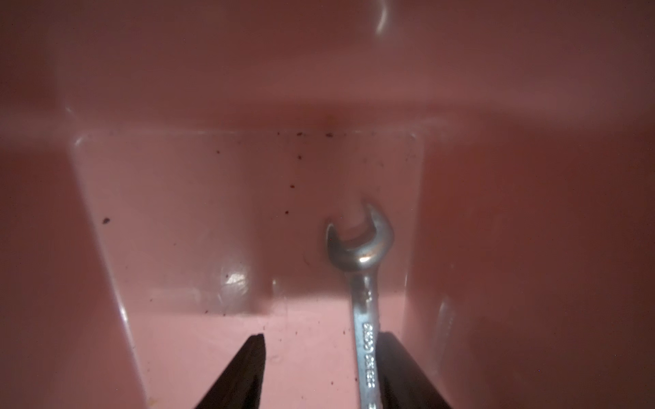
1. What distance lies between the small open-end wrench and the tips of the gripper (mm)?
34
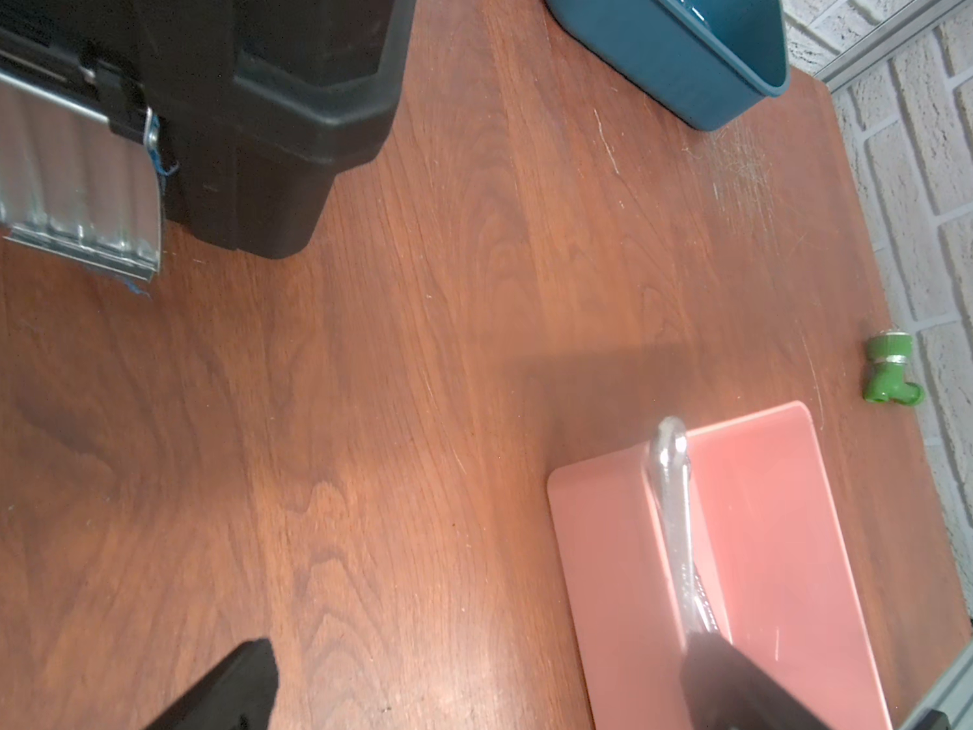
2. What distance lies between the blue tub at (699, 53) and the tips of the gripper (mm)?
426
